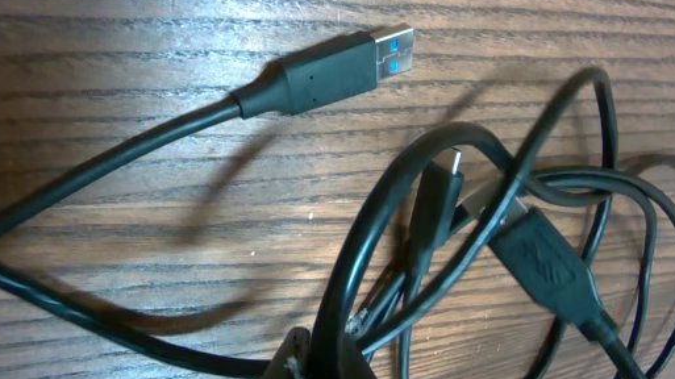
<question>Hey, which is nearer the camera, the surface at 403,352 or the surface at 330,19?</question>
<answer>the surface at 330,19</answer>
<question>Give me the range from the camera to the USB plug at 338,73. (Unit: cm) No need to be exact. Say it as you would aloud.</question>
<answer>eleven centimetres</answer>
<question>What's the distance to the surface at 474,291 from the camera position (cm)? No need to be exact. Say it as you would aloud.</question>
<answer>seventeen centimetres</answer>
<question>Give me the range from the camera to the surface at 454,37. (Unit: cm) No need to be exact. Say it as you would aloud.</question>
<answer>thirteen centimetres</answer>
